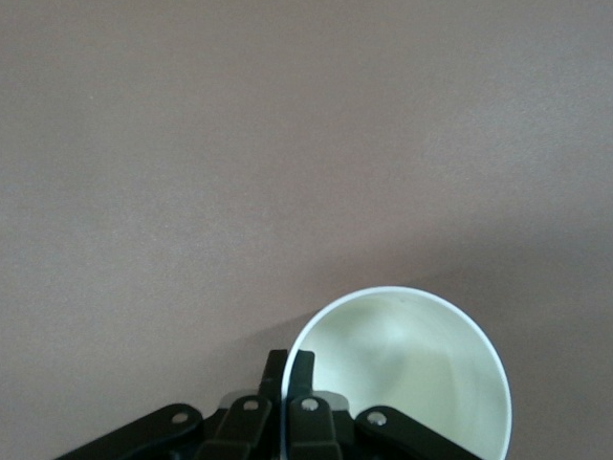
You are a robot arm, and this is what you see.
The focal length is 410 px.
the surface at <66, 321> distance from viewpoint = 21.4 centimeters
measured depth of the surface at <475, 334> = 15.1 centimeters
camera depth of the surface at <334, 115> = 21.7 centimeters
